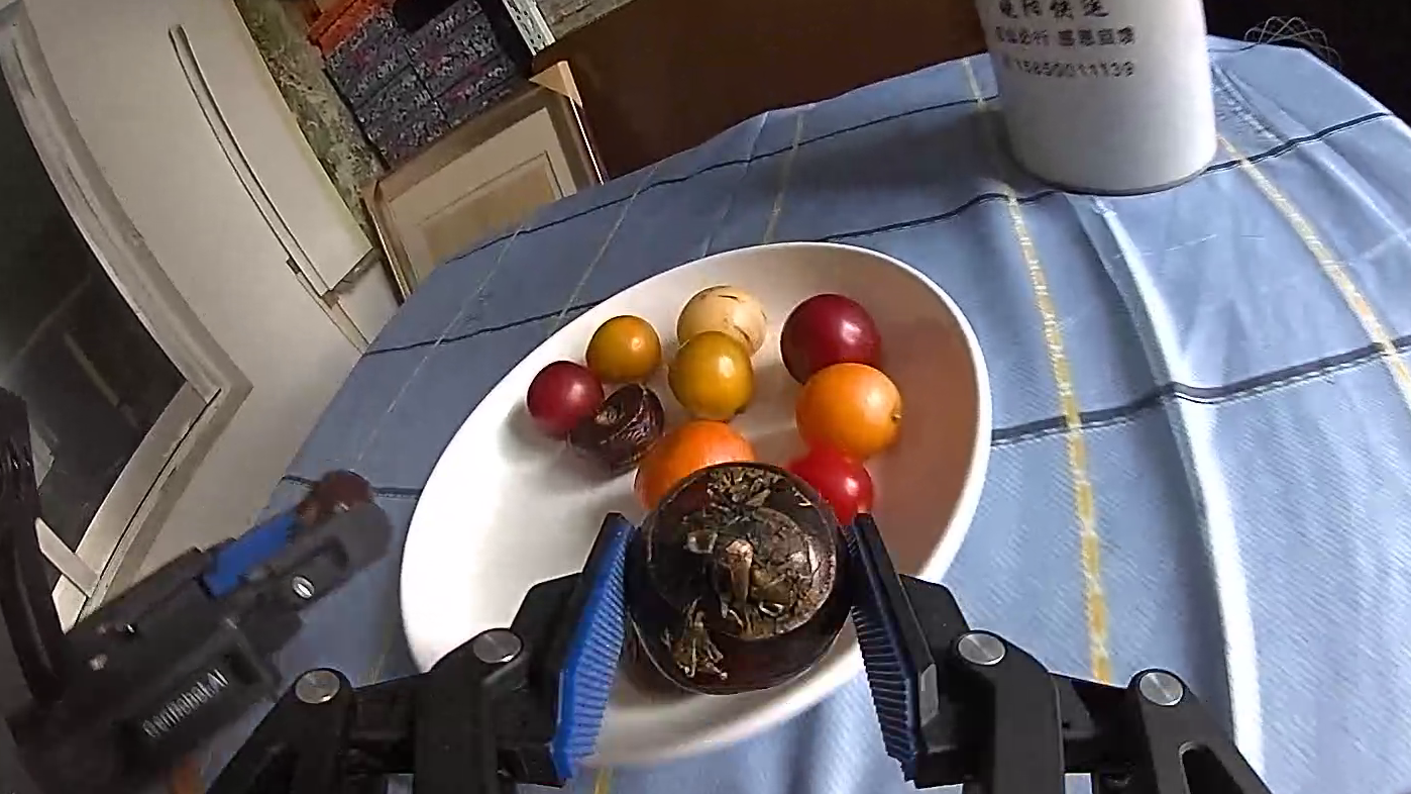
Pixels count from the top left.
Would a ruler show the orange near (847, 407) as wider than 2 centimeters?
Yes.
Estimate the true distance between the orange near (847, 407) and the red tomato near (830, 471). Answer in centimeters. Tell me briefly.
Somewhere around 2.4 centimeters.
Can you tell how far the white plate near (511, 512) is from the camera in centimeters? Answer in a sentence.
The white plate near (511, 512) sits about 28.2 centimeters away.
